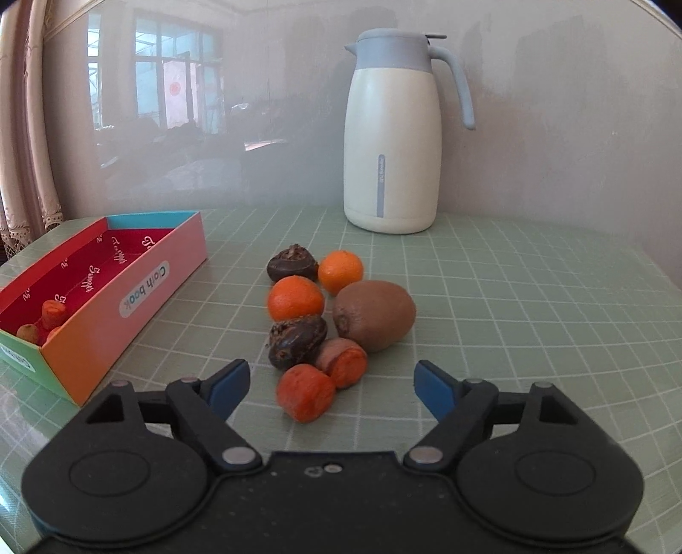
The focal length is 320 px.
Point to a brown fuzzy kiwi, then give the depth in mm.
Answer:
[374, 314], 197 mm

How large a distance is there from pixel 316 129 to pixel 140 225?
0.962 feet

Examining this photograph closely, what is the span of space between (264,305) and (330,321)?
0.202 feet

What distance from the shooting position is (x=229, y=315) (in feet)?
0.844

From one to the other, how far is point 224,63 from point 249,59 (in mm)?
46

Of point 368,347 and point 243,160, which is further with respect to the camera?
point 243,160

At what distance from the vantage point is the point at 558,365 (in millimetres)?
194

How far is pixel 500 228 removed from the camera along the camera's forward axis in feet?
1.348

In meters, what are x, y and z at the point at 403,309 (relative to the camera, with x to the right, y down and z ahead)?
(0.045, 0.012, 0.205)

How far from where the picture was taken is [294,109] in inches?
17.09

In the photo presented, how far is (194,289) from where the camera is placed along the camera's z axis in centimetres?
29.0

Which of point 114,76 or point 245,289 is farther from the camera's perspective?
point 114,76

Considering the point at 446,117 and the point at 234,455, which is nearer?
the point at 234,455

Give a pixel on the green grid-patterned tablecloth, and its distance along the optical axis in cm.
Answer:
[512, 298], 27.0 cm

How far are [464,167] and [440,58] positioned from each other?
7.43 inches

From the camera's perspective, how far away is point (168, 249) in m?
0.265

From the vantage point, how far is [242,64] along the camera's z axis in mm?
399

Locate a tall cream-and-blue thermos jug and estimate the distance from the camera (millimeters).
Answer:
(394, 137), 326 millimeters

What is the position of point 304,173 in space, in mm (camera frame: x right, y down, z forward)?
(-49, -189, 486)

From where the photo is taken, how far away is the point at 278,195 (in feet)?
1.678
